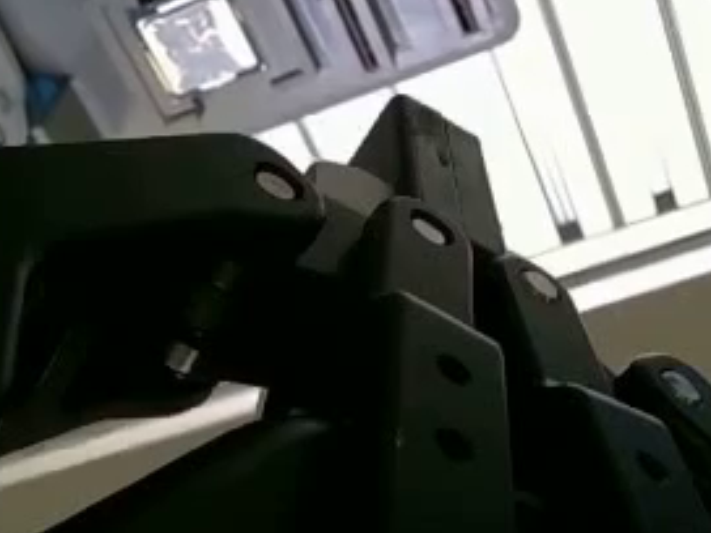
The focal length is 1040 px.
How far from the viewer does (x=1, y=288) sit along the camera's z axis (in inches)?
3.34

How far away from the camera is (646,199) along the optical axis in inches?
16.16

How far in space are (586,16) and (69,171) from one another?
298 mm

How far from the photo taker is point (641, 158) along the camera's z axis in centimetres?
40.0

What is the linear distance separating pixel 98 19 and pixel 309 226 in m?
0.267

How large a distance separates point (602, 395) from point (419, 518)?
31 mm

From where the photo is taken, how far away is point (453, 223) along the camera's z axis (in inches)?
4.90

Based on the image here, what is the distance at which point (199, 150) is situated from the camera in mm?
112

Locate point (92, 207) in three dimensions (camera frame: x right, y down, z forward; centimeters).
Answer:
(-2.5, -0.6, 9.8)

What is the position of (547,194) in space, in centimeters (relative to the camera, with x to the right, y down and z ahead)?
(7.7, -2.9, 41.1)

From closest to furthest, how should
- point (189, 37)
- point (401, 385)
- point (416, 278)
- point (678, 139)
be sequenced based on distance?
point (401, 385), point (416, 278), point (189, 37), point (678, 139)

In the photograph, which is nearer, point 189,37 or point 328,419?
point 328,419

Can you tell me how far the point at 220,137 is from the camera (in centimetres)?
11.6

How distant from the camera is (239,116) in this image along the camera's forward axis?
38.2cm

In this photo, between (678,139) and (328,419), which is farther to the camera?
(678,139)

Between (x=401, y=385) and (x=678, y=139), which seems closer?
(x=401, y=385)

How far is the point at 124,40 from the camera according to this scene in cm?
36.0

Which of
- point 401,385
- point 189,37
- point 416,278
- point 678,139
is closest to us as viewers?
point 401,385

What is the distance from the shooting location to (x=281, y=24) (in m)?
0.354

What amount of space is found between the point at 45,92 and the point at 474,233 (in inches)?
11.06

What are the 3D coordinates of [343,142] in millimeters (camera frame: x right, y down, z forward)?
(-4, -48, 396)

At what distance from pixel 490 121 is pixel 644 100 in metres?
0.059

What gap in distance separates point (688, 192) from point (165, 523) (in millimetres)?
366
